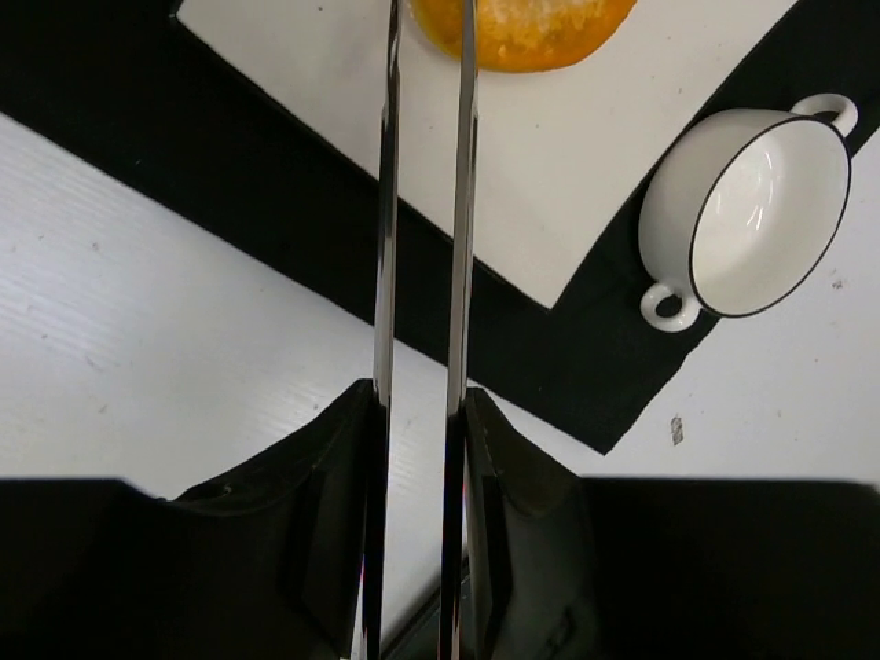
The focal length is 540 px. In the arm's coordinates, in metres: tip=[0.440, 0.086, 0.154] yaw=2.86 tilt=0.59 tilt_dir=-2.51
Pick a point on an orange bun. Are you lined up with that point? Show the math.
Orange bun: at (524, 35)
Spot straight below the gripper: (330, 268)
Gap right in the picture ~ 0.075 m
Gap up in the picture ~ 0.097 m
Picture right, in the arm's axes = (cos(yaw), sin(yaw)) = (cos(2.86), sin(2.86)) = (-0.961, 0.278)
Picture up, in the arm's axes = (-sin(yaw), cos(yaw)) = (-0.278, -0.961)
Move = gap right * picture right + gap up * picture up = 0.075 * (-0.961, 0.278) + 0.097 * (-0.278, -0.961) = (-0.099, -0.072) m
Target = tip + move = (0.440, 0.086) + (-0.099, -0.072) = (0.341, 0.014) m
Length of the move = sqrt((-0.099)**2 + (-0.072)**2) = 0.122 m
Lined up (within 0.02 m)? 0.122 >= 0.02, so no
